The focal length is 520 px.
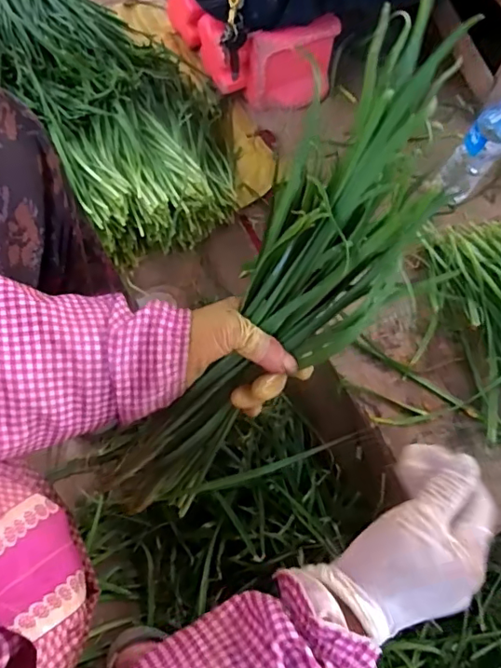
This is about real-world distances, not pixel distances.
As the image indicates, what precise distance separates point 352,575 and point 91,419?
0.662ft

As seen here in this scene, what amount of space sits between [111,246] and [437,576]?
600 millimetres

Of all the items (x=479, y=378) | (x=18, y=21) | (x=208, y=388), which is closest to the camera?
(x=208, y=388)

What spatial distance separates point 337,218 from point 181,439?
0.203 m

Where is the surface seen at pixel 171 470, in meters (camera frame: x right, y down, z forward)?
(-0.063, 0.107, 0.416)

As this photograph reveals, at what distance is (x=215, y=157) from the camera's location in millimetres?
886

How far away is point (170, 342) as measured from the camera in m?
0.360

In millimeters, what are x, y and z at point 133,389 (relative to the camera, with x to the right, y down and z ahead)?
(-83, 39, 364)

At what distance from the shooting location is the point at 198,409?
40.4 centimetres

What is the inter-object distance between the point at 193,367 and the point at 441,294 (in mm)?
328

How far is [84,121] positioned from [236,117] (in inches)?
11.87

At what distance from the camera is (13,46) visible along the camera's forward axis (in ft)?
2.474

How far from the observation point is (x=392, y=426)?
1.754ft

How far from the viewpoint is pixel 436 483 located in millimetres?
328

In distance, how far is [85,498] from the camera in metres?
0.672

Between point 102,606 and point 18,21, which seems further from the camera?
point 18,21

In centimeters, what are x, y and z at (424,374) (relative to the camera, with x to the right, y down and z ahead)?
(17.8, 4.1, 55.5)

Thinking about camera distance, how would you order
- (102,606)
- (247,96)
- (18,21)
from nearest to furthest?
(102,606)
(18,21)
(247,96)

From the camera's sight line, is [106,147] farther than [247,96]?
No

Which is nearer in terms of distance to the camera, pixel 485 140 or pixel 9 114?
pixel 9 114

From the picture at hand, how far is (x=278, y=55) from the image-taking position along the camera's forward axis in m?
0.881

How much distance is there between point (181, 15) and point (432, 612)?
42.67 inches

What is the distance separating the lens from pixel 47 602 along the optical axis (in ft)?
1.021
